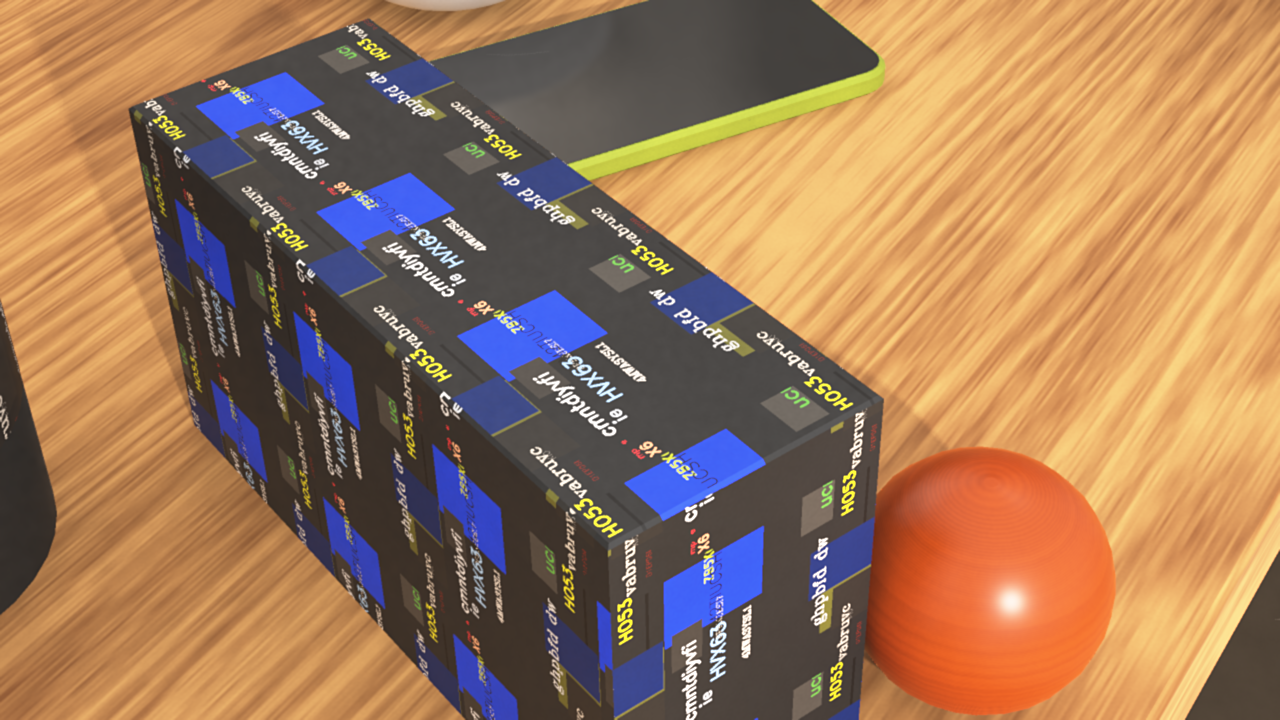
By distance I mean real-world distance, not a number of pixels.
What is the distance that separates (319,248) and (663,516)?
0.106 m

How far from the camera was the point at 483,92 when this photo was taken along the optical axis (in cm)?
62.2

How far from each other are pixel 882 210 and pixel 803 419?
0.227 m

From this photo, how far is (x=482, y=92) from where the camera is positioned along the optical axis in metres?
0.622

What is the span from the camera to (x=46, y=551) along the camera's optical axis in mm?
478

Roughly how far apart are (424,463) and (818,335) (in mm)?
172

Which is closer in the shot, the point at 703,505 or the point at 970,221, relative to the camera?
the point at 703,505

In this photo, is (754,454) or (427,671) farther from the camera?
(427,671)

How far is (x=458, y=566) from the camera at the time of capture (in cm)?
40.3

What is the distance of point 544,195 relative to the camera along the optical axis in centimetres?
42.3

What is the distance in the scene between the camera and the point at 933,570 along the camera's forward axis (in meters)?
0.404

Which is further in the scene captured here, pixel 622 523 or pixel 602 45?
pixel 602 45

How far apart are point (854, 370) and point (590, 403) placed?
6.69 inches

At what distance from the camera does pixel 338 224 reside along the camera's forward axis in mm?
416

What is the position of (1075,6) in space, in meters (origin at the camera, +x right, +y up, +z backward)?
(0.146, 0.118, -0.673)

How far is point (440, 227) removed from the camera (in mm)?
415

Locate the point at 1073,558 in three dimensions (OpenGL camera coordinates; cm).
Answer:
(8.7, -4.0, -40.6)

